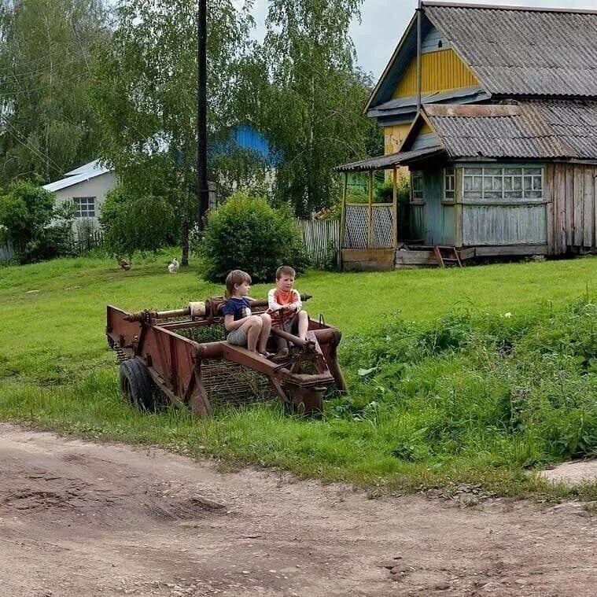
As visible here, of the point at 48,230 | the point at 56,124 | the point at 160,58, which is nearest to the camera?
the point at 160,58

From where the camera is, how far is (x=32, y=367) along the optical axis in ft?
49.6

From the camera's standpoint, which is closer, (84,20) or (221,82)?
(221,82)

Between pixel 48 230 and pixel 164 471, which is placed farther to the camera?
pixel 48 230

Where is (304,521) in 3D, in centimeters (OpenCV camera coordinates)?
(4, 146, 670)

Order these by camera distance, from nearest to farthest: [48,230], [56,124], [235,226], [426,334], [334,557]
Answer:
[334,557] < [426,334] < [235,226] < [48,230] < [56,124]

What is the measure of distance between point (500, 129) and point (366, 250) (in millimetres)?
4486

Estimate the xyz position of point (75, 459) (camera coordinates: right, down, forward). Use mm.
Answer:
(-1862, 1349, 8562)

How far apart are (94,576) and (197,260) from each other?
29106 mm

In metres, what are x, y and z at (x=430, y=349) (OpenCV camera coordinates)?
(1.50, 0.58, 11.61)

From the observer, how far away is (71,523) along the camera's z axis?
6.70 metres

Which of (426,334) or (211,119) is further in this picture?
(211,119)

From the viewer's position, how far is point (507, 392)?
881 centimetres

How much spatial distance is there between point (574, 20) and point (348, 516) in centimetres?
2652

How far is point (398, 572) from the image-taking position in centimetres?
547

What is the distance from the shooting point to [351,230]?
84.0ft

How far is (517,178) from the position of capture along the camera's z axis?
2506 centimetres

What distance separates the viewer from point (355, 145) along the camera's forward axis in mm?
32906

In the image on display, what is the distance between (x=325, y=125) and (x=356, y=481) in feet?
85.0

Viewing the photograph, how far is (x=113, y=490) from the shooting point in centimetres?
751

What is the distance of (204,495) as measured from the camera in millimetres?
7383

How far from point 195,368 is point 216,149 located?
23091 millimetres

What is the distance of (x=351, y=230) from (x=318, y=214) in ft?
24.4
